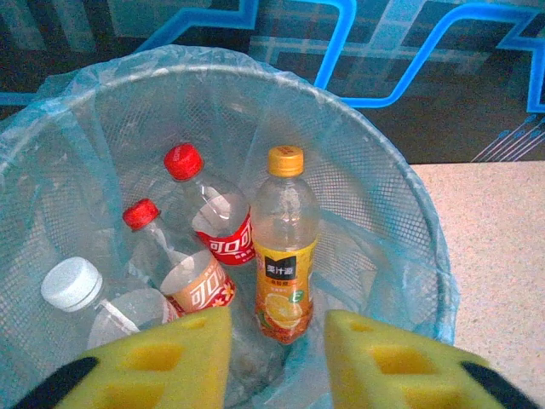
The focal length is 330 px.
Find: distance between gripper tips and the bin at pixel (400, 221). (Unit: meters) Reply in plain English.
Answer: Around 0.165 m, I'd say.
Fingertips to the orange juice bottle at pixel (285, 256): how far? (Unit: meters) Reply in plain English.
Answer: Approximately 0.206 m.
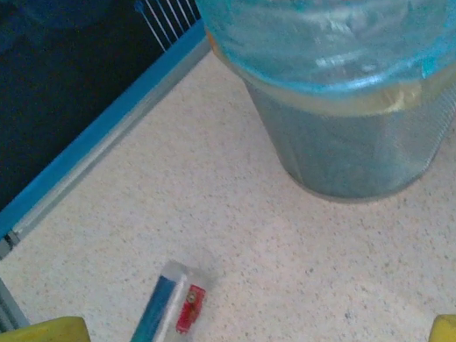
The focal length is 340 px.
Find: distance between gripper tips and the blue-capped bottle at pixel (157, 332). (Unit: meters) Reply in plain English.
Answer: Around 0.310 m, I'd say.
